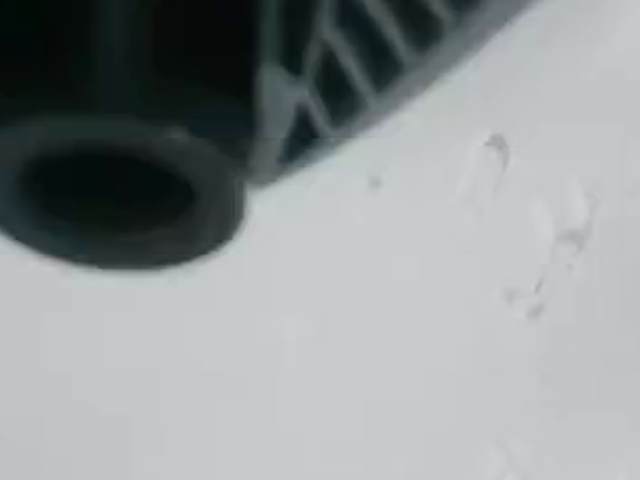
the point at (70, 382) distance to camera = 256 millimetres
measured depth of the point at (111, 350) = 256 millimetres
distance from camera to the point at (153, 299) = 255 millimetres
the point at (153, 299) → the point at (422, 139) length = 96 millimetres
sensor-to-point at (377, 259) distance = 260 millimetres
